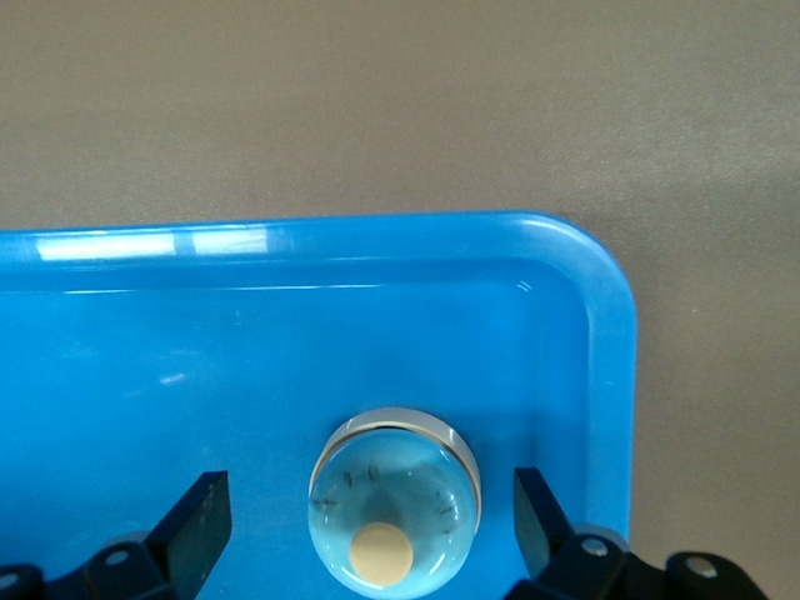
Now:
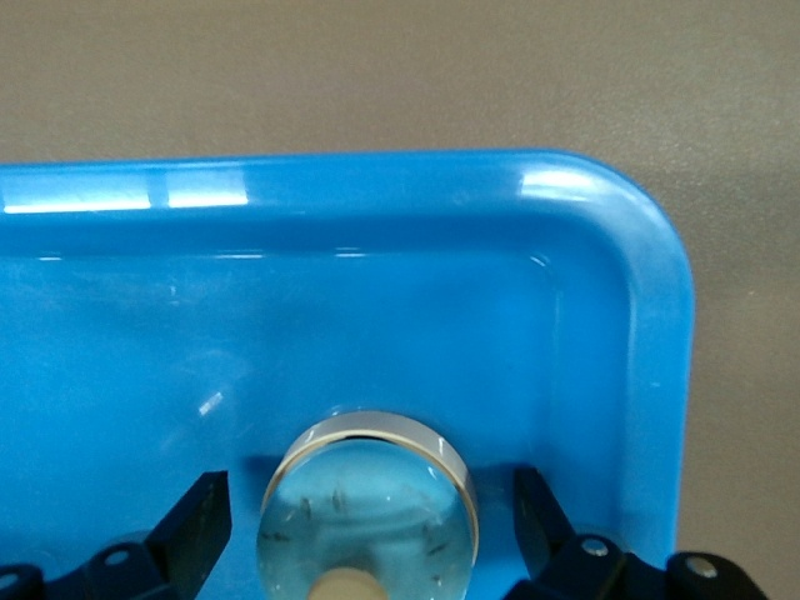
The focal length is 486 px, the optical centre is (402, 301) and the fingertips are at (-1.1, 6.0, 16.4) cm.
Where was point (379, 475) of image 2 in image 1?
[402, 456]
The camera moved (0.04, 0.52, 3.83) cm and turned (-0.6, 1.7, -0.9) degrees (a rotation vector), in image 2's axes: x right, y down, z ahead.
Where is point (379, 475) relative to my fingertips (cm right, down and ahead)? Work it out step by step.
In image 1: (402, 456)
Lens distortion: small
Corrected for the turn = (402, 456) rotated by (0.6, -1.7, 0.9) degrees = (385, 450)
Disparity in y = 450 - 475 = -25 px
Pixels from centre = 450 - 301 = 149 px
Depth = (focal length × move down - pixels from centre × move ahead) / disparity = (486 × 0.52 - 149 × 3.83) / (-25) = (252.72 - 570.67) / (-25) = -317.95 / (-25) = 12.7 cm
Right of the camera = (x - centre x) × depth / focal length = (379 - 402) × 12.7 / 486 = -0.6 cm
Down from the camera = (y - centre y) × depth / focal length = (475 - 301) × 12.7 / 486 = 4.5 cm
From the fingertips = (right, down, depth) - fingertips = (-0.6, 4.5, 12.7) - (-1.1, 6.0, 16.4) = (0.5, -1.5, -3.7) cm
Between the fingers? no
